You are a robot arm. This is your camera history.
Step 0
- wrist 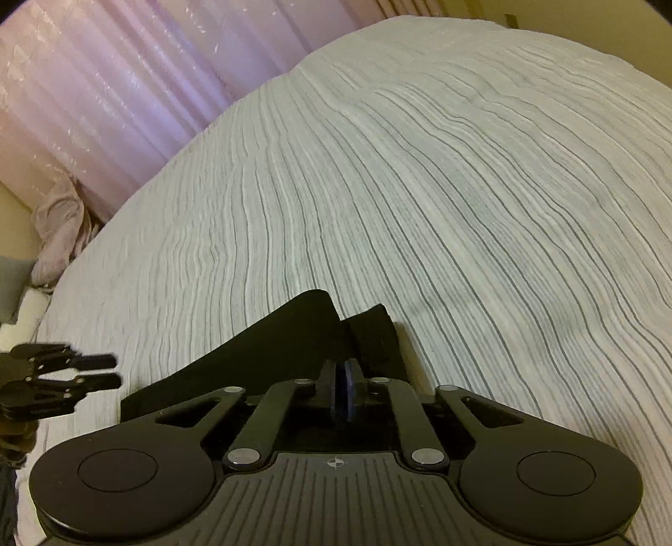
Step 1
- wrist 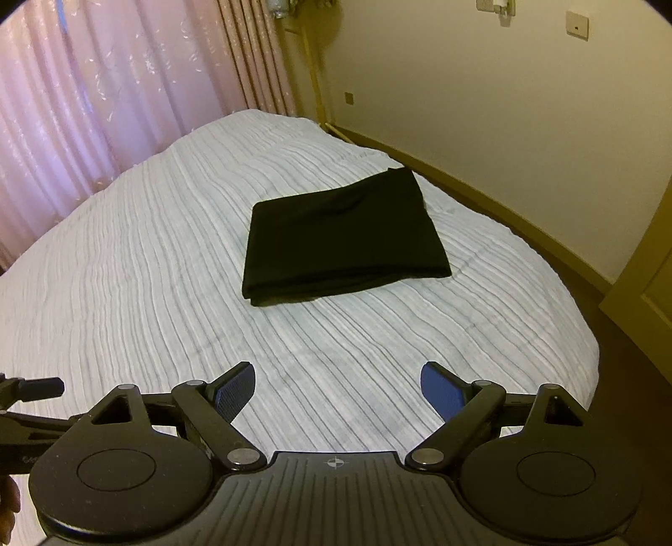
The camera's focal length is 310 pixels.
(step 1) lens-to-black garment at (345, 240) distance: 55.4 centimeters
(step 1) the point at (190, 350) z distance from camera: 47.4 centimeters
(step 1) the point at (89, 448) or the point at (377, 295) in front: The point at (89, 448)
